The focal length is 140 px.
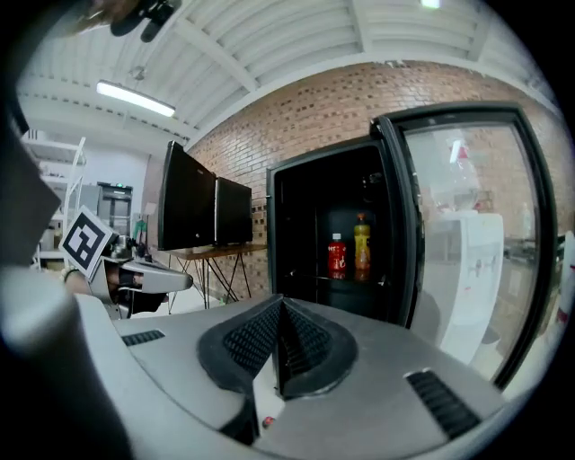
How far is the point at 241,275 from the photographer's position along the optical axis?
129.2cm

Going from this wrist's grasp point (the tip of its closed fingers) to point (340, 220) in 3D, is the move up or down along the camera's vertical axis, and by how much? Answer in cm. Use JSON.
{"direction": "up", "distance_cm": 7.6}

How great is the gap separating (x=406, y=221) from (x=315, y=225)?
0.486m

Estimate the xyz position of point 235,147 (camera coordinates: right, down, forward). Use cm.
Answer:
(-59.1, -89.9, 138.6)

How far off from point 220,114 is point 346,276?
8.303ft

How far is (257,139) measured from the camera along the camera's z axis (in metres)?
1.241

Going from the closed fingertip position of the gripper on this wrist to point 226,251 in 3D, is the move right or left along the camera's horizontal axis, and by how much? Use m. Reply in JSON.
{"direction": "left", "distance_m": 0.331}

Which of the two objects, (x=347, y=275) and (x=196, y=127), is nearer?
(x=347, y=275)

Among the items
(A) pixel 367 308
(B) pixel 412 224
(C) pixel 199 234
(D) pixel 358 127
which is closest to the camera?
(B) pixel 412 224

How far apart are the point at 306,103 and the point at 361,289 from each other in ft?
4.958

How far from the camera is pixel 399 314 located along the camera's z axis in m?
0.176

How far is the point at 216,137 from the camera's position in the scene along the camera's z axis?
5.270ft

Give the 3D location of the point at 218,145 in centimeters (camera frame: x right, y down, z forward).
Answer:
(-91.5, -106.8, 155.2)

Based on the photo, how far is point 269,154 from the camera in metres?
1.176

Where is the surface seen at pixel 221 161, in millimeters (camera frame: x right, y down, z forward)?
(-815, -800, 1498)

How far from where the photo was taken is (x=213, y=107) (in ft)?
5.129

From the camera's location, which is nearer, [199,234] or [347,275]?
[347,275]

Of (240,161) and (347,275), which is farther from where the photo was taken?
(240,161)

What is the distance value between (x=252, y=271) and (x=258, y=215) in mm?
547

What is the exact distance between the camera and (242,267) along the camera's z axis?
128.5 cm

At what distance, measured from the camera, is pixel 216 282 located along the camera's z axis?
1449 mm

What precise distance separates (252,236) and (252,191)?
43.2 centimetres

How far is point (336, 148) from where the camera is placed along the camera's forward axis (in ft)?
1.040

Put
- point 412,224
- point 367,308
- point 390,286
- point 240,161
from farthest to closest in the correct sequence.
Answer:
point 240,161
point 367,308
point 390,286
point 412,224

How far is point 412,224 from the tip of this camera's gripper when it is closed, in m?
0.233

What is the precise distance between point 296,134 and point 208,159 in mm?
1331

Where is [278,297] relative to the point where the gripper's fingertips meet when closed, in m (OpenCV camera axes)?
(0.000, 0.004, -0.007)
